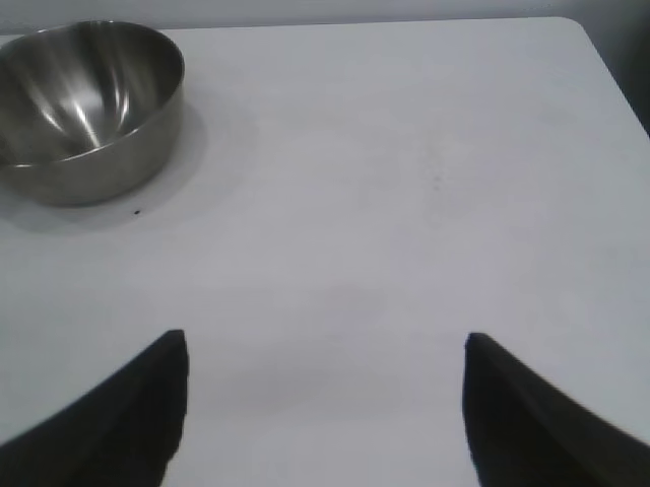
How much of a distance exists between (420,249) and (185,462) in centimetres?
22.7

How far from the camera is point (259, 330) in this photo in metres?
0.38

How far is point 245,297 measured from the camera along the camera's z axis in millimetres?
396

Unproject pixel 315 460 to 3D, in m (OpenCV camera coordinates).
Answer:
(-0.008, 0.138, 0.316)

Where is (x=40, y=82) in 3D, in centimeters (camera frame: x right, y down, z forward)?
(-27.9, -14.5, 50.9)

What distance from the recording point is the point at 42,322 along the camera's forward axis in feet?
1.29

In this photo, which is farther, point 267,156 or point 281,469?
point 267,156

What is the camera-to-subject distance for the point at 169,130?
440 millimetres

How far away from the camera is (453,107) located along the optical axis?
0.54 m

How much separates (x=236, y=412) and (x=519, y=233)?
256 millimetres

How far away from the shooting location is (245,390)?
348mm

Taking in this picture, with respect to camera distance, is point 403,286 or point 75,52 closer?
point 403,286

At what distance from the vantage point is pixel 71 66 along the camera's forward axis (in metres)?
0.52

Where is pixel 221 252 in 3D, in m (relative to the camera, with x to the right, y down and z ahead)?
(-0.087, 0.016, 0.426)

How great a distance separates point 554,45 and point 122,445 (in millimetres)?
639

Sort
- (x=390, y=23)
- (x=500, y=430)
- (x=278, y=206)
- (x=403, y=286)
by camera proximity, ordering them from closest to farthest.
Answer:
(x=500, y=430)
(x=403, y=286)
(x=278, y=206)
(x=390, y=23)

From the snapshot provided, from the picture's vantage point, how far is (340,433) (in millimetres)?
325

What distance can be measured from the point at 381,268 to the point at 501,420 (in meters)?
0.31

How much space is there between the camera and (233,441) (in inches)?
12.85

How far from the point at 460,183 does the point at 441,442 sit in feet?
0.75

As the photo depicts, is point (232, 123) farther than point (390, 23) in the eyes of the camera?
No

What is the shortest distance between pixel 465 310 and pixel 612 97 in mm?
308

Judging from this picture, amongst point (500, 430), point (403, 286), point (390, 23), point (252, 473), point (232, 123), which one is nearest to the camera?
point (500, 430)
